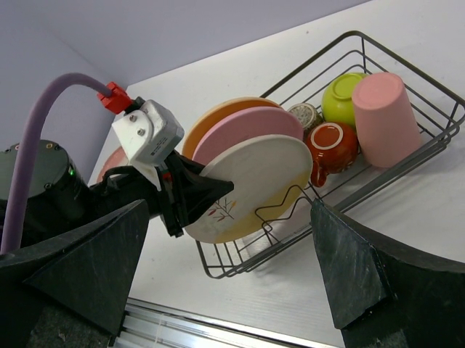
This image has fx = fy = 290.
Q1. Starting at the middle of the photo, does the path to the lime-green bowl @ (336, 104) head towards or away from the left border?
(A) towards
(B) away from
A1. (B)

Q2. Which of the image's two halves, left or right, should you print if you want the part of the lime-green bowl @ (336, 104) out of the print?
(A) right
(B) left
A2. (B)

